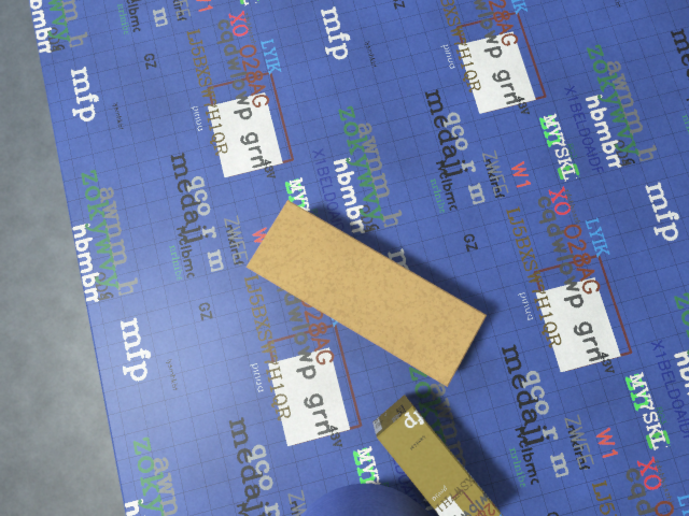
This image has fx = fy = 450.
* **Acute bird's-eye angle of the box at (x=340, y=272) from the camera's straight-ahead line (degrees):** 59
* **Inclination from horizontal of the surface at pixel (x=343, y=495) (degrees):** 90
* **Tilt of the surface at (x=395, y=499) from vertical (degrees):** 0
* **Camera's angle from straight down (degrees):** 7
